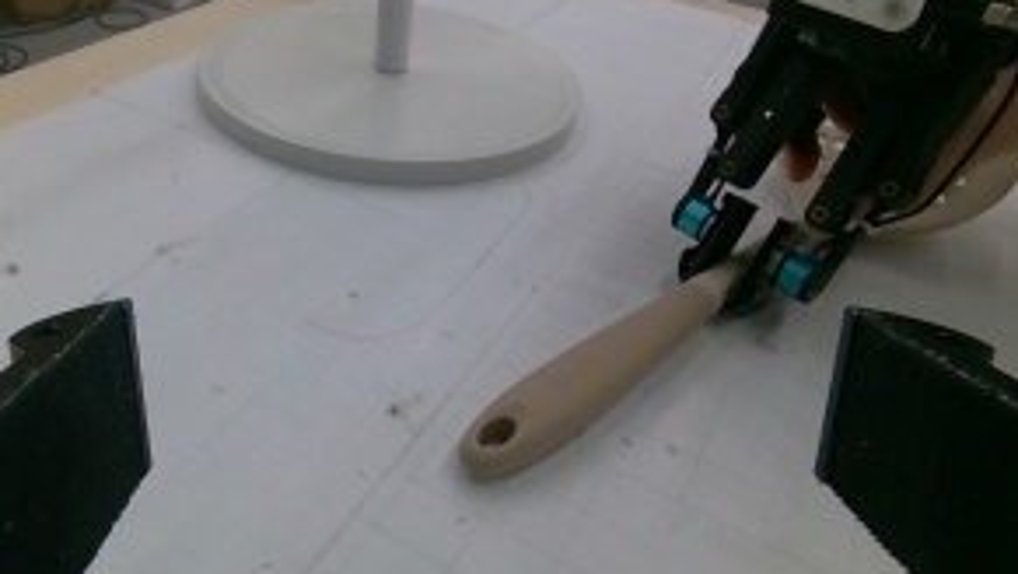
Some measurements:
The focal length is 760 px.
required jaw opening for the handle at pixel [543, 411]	2.0 centimetres
